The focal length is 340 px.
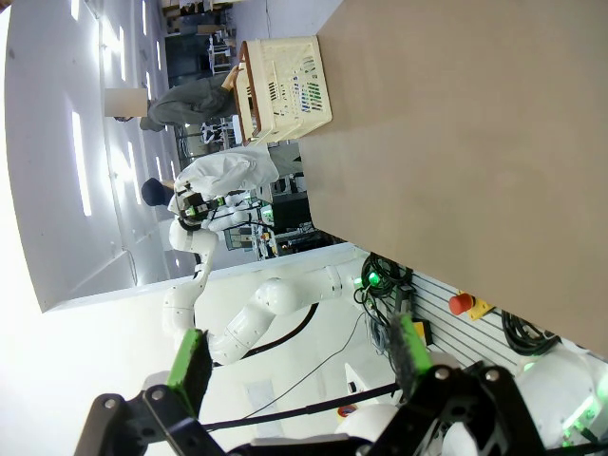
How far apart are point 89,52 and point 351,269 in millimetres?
3615

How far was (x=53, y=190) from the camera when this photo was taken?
6.925 ft

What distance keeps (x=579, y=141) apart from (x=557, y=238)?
4.54 inches

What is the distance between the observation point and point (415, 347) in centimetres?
11.2

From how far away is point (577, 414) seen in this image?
1.091 ft

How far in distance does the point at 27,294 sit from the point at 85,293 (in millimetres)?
768

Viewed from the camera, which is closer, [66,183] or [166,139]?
[66,183]

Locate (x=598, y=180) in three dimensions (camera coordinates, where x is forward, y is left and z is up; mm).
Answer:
(249, -290, 54)

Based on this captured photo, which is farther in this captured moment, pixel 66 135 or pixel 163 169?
pixel 163 169

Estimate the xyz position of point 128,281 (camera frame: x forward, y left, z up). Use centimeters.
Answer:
(329.9, 185.4, -48.8)

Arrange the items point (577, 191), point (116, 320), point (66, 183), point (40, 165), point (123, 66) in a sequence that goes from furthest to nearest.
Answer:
point (123, 66) → point (66, 183) → point (40, 165) → point (116, 320) → point (577, 191)

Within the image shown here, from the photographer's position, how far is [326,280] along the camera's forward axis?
3.664ft

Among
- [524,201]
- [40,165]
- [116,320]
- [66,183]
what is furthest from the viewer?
[66,183]

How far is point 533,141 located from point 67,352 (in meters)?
2.306

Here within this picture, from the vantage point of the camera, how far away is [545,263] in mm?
341

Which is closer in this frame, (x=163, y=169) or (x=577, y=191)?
(x=577, y=191)

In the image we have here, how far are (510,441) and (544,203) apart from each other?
355 millimetres

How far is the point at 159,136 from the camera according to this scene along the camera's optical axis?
516.7 centimetres

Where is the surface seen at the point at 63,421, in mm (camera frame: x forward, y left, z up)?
(1680, 1638, -1262)

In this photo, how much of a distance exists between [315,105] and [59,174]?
2.391 meters

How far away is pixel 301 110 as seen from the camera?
86.9cm

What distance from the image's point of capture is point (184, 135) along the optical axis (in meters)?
5.041

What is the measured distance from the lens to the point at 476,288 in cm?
48.3
